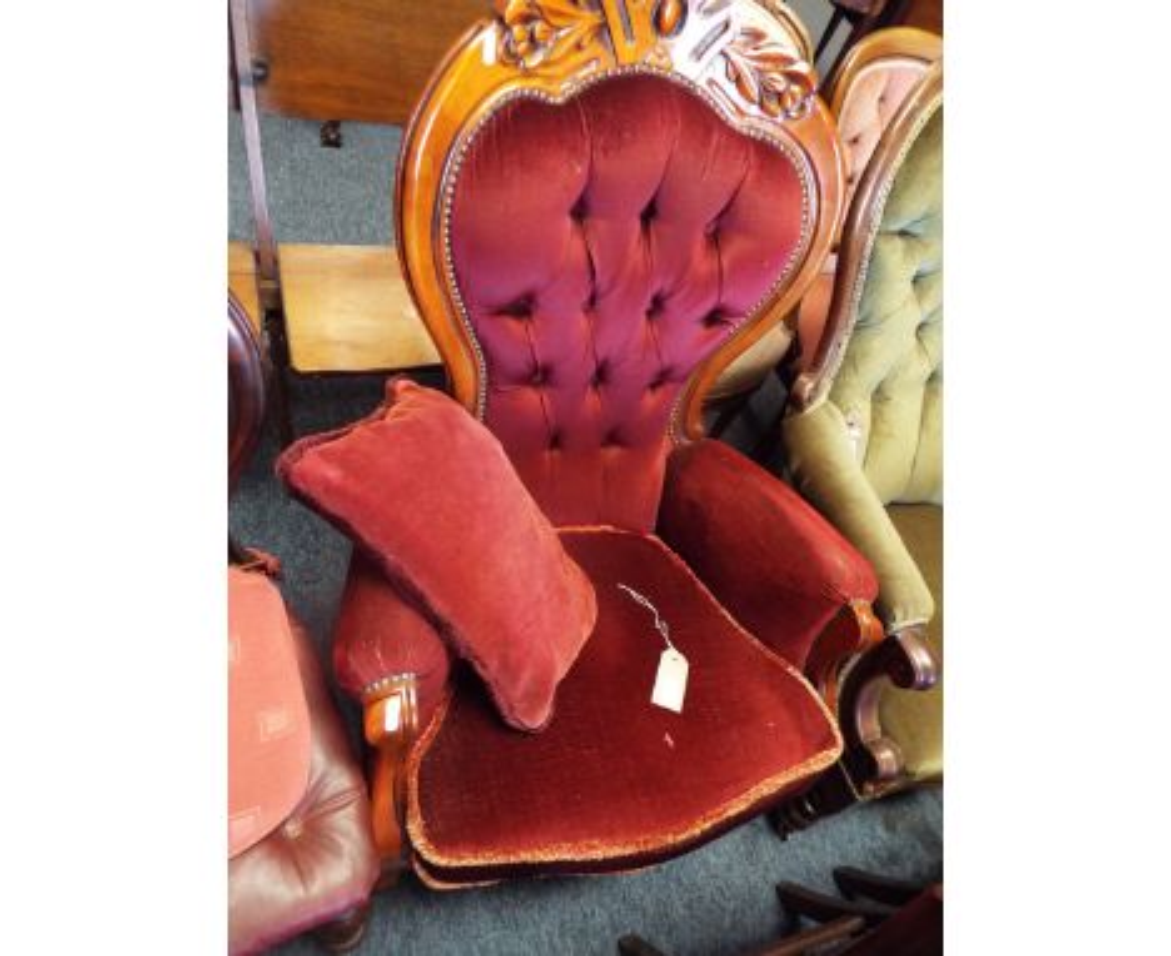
[request] What's the z-distance of the seat cushion at [619, 739] from the camera?
[reply] 993 mm.
[request] Give me the range from the camera to the chair back at [892, 311].
[reply] 1213 mm.
